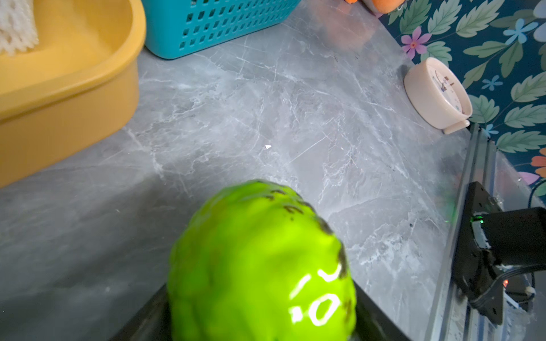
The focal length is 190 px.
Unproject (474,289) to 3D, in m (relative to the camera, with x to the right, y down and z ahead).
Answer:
(0.246, 0.128, 0.222)

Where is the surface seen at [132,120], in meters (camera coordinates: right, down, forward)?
(-0.100, -0.036, 0.145)

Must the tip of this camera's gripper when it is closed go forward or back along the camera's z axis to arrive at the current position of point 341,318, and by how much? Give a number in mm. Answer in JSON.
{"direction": "back", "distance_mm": 35}

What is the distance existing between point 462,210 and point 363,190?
215 millimetres

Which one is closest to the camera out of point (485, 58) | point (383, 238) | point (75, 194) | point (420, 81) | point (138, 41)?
point (138, 41)

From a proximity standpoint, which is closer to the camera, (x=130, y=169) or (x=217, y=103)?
(x=130, y=169)

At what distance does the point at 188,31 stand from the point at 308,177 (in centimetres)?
16.3

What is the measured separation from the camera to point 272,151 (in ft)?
0.620

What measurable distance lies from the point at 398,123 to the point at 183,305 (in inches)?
14.88

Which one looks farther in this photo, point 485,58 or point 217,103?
point 485,58

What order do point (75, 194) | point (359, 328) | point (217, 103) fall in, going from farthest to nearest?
point (217, 103), point (75, 194), point (359, 328)

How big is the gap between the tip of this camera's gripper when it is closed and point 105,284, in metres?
0.092

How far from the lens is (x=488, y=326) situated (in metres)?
0.229

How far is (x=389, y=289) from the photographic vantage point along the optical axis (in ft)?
0.621

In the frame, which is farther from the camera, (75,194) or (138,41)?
(75,194)

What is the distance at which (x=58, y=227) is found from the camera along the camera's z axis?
0.108 meters

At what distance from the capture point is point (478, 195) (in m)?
0.314

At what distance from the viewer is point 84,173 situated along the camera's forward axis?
0.122m

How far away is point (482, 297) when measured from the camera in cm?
21.7

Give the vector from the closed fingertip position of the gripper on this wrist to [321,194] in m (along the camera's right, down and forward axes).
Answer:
(0.059, -0.028, 0.101)

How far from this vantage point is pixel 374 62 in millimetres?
360

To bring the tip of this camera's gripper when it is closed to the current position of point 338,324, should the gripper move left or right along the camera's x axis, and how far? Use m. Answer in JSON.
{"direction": "right", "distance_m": 0.023}

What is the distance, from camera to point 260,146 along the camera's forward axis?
185mm

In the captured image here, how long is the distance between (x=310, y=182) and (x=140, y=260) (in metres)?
0.152

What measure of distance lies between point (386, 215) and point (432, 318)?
103 millimetres

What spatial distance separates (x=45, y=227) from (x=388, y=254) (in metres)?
0.280

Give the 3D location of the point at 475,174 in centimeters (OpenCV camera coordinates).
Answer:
(40.9, 0.5, 36.7)
